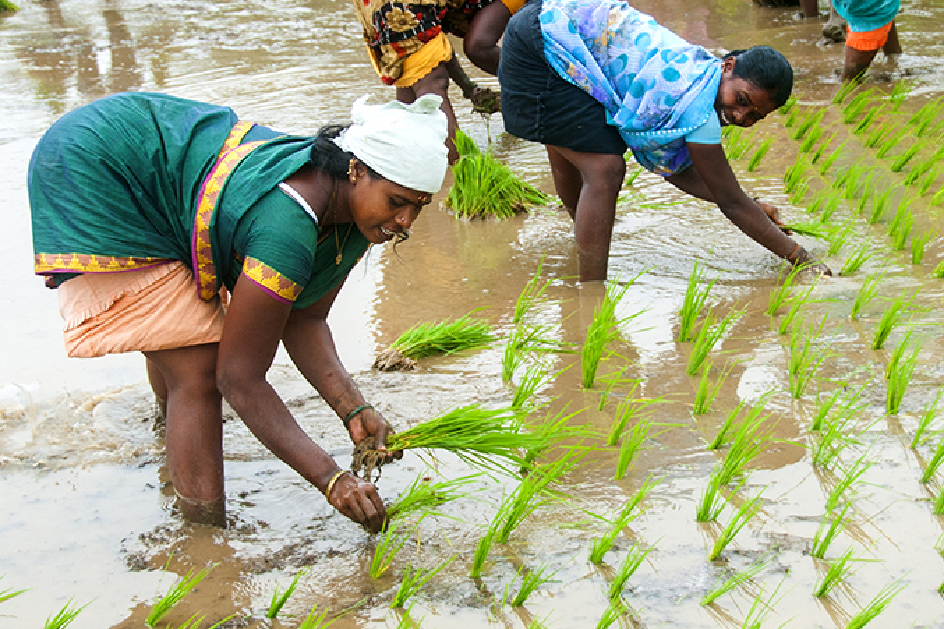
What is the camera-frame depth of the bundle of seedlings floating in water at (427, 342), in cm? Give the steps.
Opposite edges: (374, 362), (487, 323)
Real size across the line of sight ~ 32.8 cm
Size in the image = sqrt((487 - 374)**2 + (362 - 323)**2) = 120 px
Focal length ~ 1220 px
Distance = focal length * real size / size in the image = 1220 * 32.8 / 120 = 333.5 cm
